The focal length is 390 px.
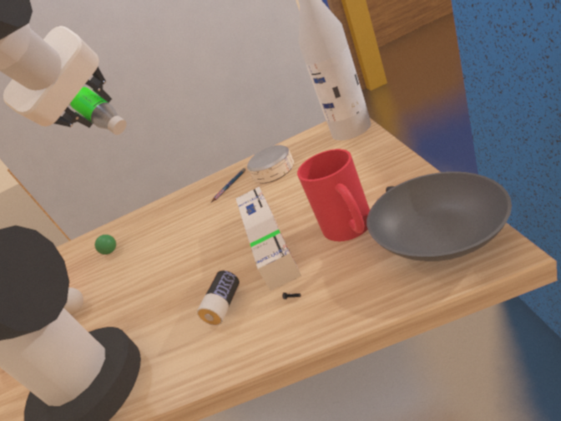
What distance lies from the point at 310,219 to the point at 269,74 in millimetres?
645

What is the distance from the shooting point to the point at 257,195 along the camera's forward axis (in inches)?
23.62

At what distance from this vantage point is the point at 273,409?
107.0cm

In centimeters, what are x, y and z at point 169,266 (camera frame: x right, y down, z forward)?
(-17.8, 9.1, 61.2)

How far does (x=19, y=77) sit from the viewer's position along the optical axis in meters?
0.47

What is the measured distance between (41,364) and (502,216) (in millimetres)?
486

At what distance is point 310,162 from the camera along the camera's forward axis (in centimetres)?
50.4

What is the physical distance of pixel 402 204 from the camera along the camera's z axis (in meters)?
0.49

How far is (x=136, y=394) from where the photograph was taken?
1.394 ft

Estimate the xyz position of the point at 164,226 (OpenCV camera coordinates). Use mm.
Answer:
(-224, 31, 734)

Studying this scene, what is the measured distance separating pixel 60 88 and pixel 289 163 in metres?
0.38

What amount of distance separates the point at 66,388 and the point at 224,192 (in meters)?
0.43

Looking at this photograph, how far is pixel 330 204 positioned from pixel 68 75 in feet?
1.32

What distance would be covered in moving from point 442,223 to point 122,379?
0.40 meters

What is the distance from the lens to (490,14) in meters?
0.68

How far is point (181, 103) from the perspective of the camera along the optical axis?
1.07 meters

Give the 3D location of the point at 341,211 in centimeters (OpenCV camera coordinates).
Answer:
(7.3, 0.1, 47.3)

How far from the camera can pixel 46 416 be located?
401 mm
